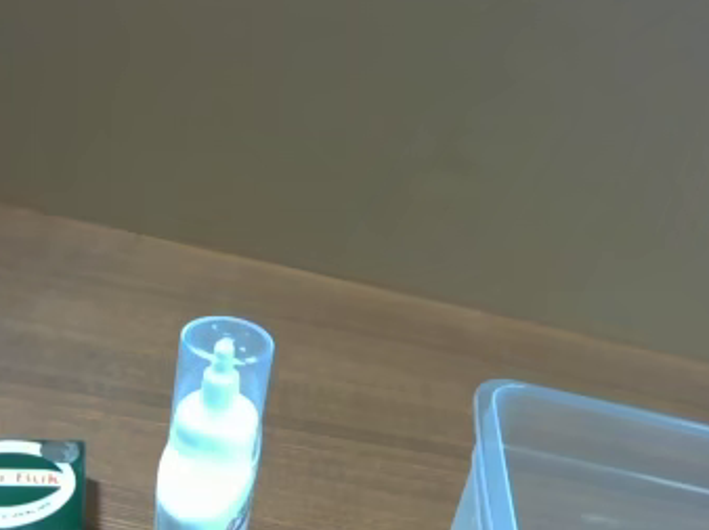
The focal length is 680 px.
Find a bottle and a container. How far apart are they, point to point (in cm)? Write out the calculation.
Bottle: pixel (212, 451), depth ≈ 21.1 cm
Container: pixel (619, 493), depth ≈ 32.8 cm
Offset across the image ≈ 17.7 cm
Depth offset = 32.8 − 21.1 = 11.7 cm
Straight-line distance = √(offset across the image² + depth offset²) = √(17.7² + 11.7²) = 21.2 cm
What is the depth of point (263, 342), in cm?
21.4
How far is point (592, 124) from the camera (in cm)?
53.1
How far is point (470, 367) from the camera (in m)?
0.525
